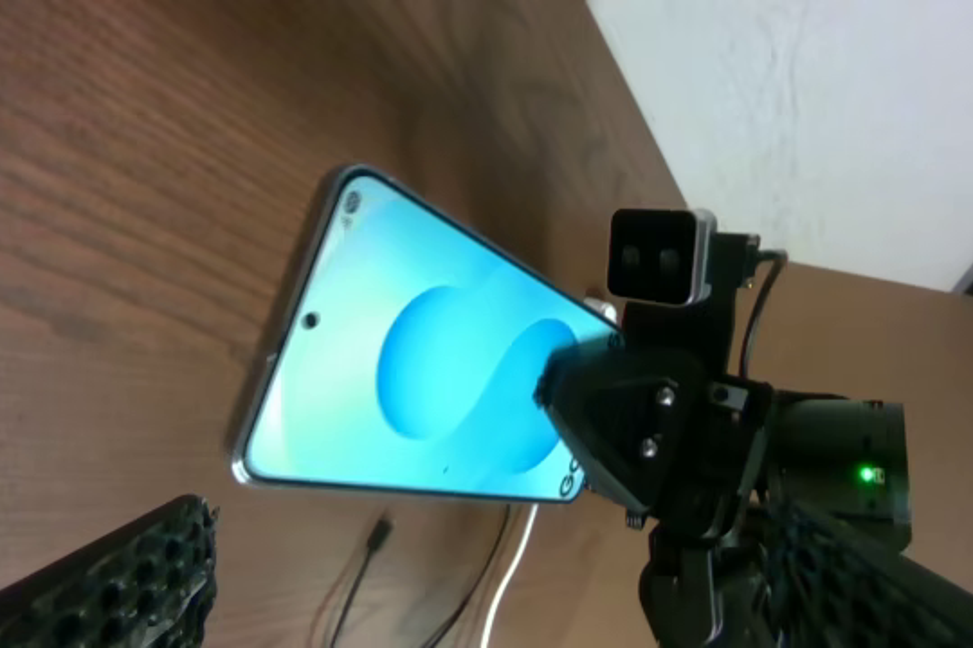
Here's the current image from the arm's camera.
What move in the gripper's own frame would carry the fingertips to the phone @ 420,326, in mm? Just the number. Positive means right and down and forward.
(-15, -11, 54)
